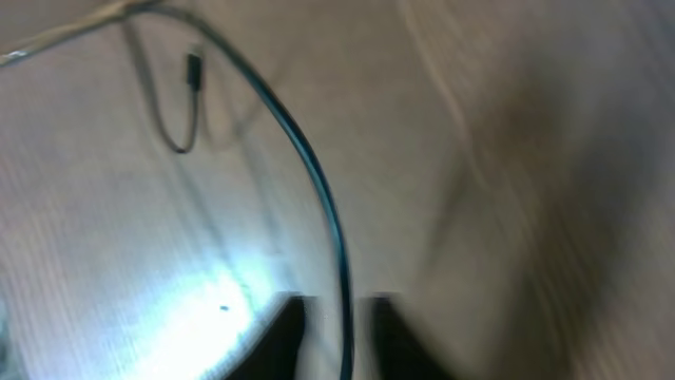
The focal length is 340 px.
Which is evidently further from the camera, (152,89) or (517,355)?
(152,89)

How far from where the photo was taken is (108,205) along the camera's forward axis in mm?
319

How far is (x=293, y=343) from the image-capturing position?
0.07 metres

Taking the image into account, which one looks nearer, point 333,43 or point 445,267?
point 445,267

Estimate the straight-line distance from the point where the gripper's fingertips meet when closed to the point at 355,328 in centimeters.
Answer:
23.2

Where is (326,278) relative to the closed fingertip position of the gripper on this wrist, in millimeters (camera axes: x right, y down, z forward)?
(-11, 46, 217)

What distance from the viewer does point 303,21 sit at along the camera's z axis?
13.21 inches

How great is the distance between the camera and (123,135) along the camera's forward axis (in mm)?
325

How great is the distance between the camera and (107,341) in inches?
12.11

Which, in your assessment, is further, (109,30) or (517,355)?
(109,30)

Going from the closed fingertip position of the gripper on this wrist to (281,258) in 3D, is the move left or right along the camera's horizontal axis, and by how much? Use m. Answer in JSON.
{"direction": "left", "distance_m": 0.053}

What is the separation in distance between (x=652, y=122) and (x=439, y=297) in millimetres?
265

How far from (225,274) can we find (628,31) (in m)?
0.45

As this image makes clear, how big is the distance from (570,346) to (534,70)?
0.852 ft

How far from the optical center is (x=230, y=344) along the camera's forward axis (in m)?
0.31

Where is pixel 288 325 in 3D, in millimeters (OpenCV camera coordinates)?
(-11, 29, 74)

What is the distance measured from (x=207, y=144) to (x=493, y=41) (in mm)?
295

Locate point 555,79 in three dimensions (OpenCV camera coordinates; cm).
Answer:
(20.9, -10.7, 33.0)

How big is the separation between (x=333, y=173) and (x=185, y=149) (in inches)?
5.64

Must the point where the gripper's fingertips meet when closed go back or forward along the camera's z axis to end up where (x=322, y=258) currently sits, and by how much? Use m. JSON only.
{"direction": "forward", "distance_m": 0.219}

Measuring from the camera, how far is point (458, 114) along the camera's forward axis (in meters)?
0.33

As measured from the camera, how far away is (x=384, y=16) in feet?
1.10

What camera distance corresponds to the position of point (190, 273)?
0.31 m

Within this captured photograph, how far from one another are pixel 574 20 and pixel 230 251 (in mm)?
402

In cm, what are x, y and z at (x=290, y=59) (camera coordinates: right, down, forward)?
(-4.8, -12.7, 33.2)
